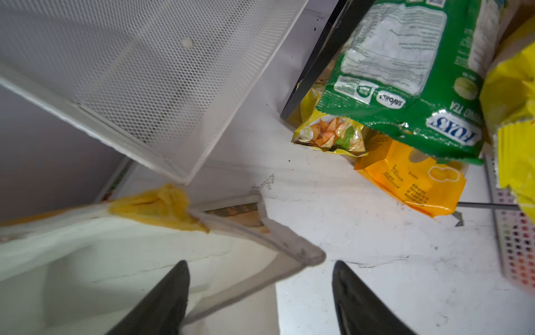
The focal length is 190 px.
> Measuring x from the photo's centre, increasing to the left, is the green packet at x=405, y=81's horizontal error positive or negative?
negative
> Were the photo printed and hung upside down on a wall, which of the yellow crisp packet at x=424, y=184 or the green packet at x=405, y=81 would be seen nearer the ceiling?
the yellow crisp packet
